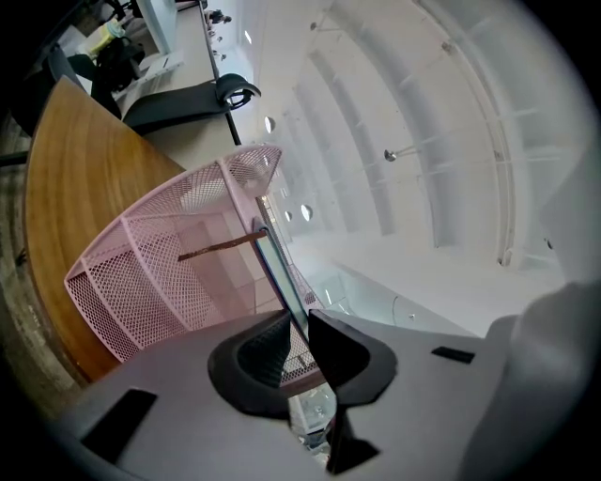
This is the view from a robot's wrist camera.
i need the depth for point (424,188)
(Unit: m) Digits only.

1.87

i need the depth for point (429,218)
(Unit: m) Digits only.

1.98

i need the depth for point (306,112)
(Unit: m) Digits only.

3.62

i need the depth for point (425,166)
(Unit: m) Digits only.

1.69

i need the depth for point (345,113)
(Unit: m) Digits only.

2.66

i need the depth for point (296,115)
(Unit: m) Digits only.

3.98

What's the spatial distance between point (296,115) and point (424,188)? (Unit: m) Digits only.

4.65

